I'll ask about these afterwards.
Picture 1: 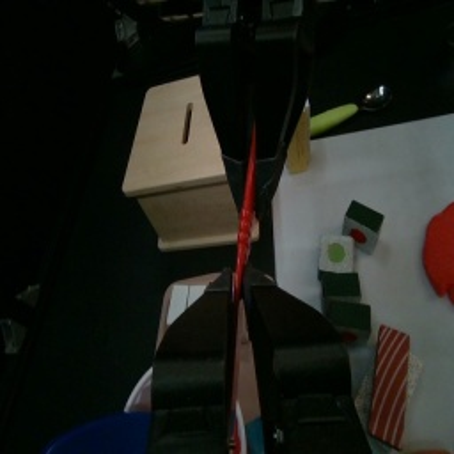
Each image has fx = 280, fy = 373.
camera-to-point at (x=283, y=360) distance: 7cm.
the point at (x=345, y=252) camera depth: 30cm.
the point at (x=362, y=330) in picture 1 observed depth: 25cm.
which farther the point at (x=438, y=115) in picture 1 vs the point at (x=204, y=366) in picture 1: The point at (x=438, y=115) in picture 1.
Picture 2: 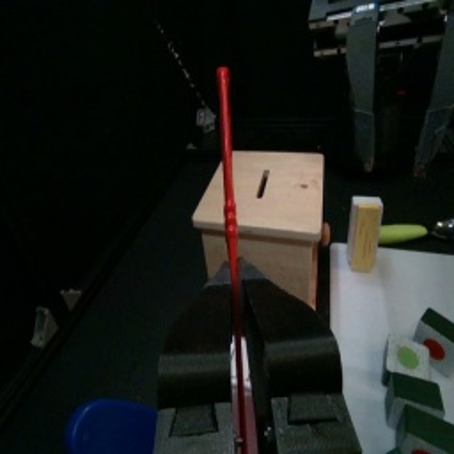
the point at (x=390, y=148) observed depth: 52cm.
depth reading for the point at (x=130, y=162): 50cm.
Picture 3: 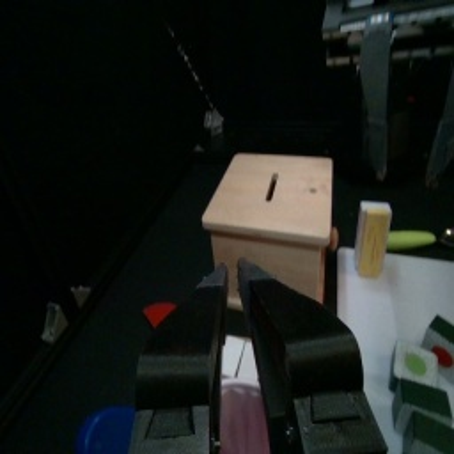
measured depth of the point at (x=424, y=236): 39cm.
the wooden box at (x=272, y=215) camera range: 31cm.
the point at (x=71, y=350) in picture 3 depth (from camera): 36cm.
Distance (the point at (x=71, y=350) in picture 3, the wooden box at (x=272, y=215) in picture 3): 29cm.
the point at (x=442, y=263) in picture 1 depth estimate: 28cm.
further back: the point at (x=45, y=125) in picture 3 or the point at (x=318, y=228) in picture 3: The point at (x=45, y=125) in picture 3.
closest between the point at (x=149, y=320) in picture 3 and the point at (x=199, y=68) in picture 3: The point at (x=149, y=320) in picture 3.
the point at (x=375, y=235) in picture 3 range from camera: 35cm.
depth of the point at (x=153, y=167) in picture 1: 31cm.
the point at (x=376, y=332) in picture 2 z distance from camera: 31cm.
